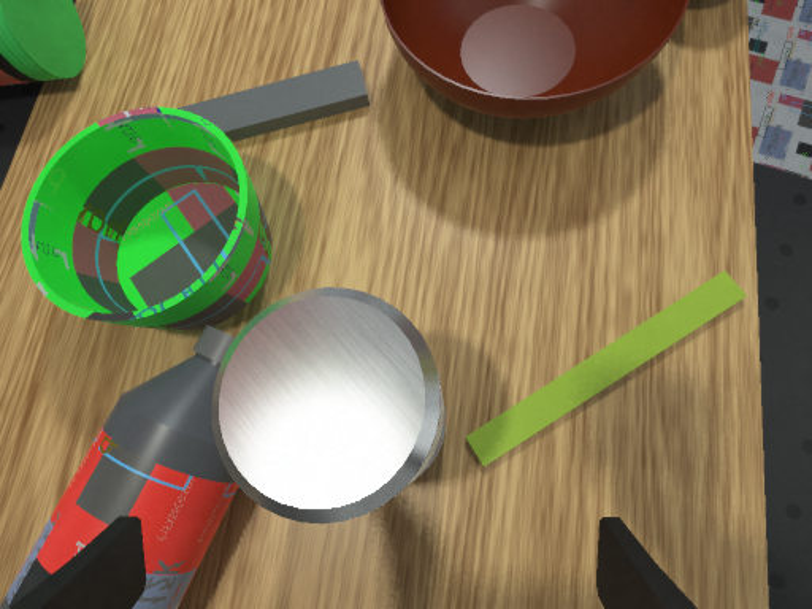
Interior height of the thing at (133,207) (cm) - 5 centimetres
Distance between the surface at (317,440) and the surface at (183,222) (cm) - 20 centimetres
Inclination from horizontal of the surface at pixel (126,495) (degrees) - 11 degrees
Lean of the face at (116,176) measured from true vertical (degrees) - 9 degrees
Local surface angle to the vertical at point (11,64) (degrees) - 1 degree
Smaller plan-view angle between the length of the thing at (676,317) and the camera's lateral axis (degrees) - 31 degrees
